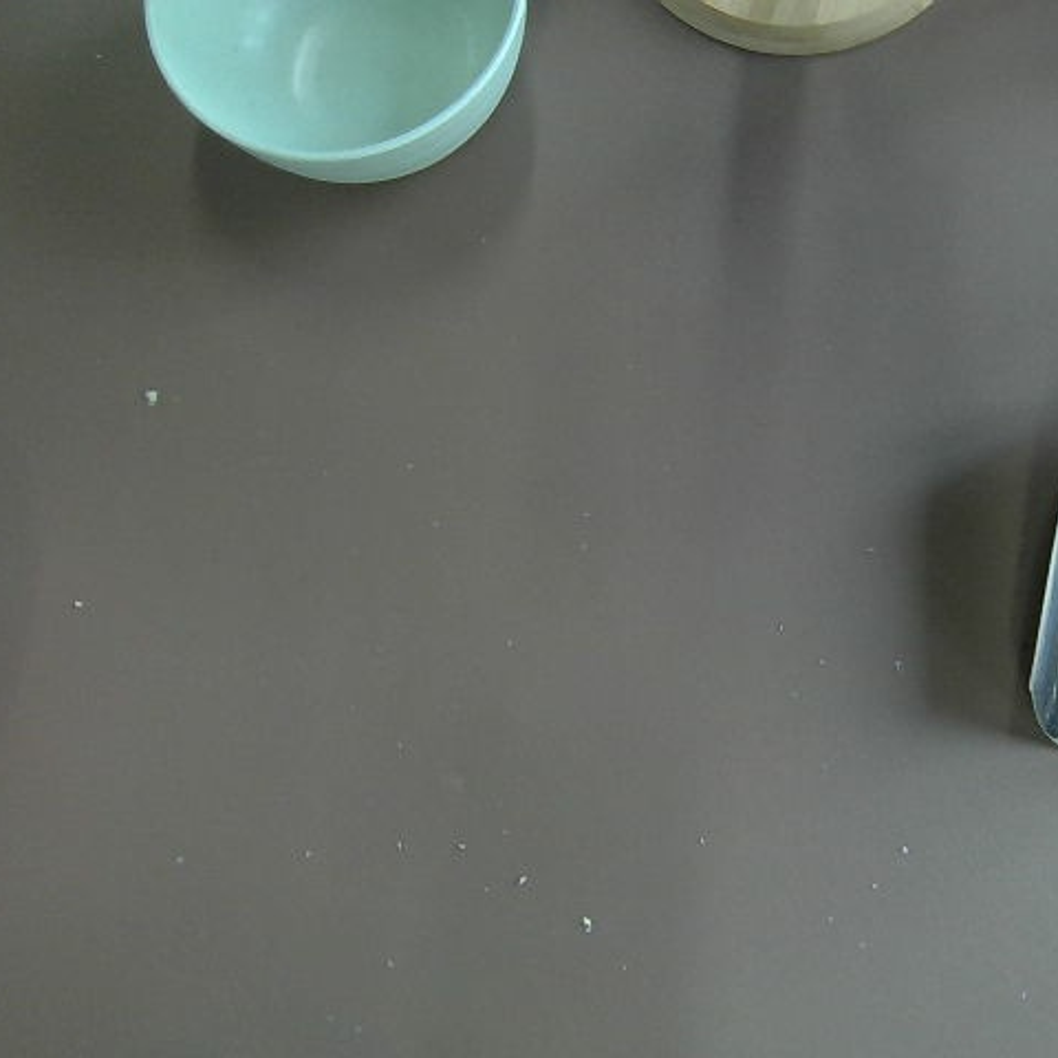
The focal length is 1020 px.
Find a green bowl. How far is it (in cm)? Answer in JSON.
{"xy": [338, 89], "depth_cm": 39.9}
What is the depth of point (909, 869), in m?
0.353
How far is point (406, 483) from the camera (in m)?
0.382
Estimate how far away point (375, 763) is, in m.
0.366
